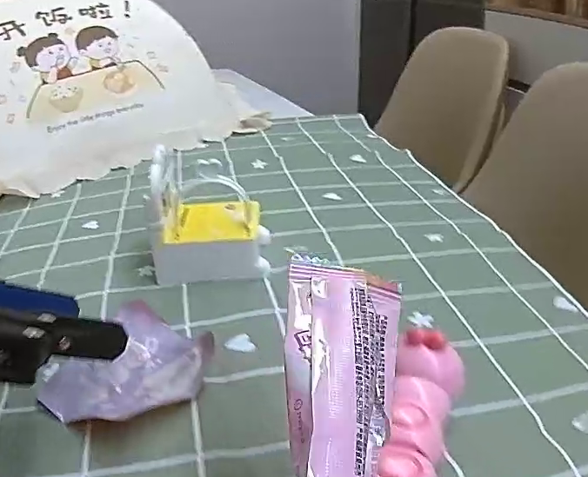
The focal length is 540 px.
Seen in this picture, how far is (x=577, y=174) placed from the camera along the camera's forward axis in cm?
83.4

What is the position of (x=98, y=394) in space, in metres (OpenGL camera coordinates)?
(-0.090, -0.068, -0.227)

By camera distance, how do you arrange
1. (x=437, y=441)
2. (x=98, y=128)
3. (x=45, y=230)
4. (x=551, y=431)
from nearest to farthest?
(x=437, y=441) < (x=551, y=431) < (x=45, y=230) < (x=98, y=128)

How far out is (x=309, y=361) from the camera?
13.9 centimetres

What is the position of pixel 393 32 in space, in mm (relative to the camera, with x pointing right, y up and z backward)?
(344, 768, -1845)

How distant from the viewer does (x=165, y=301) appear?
310mm

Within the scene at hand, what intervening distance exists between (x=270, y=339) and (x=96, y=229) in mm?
208

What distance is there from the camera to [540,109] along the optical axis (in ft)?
3.017

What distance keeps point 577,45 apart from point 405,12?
32.24 inches

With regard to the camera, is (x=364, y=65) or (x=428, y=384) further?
(x=364, y=65)

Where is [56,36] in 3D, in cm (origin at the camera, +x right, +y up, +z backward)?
(-27.0, 25.1, -55.5)

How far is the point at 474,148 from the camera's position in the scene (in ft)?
3.993

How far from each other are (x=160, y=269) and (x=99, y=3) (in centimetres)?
46.4

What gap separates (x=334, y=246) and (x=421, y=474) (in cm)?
21.7

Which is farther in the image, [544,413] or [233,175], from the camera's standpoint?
[233,175]

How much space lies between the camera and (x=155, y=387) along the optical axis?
0.758 ft

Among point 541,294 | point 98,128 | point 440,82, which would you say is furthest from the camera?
point 440,82

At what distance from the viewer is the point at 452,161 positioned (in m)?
1.278

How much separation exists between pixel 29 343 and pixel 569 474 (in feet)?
0.707

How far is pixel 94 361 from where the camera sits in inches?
9.61

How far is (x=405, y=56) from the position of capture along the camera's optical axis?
1789mm

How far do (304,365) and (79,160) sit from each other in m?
0.471

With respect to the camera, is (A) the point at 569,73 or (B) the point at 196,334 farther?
(A) the point at 569,73
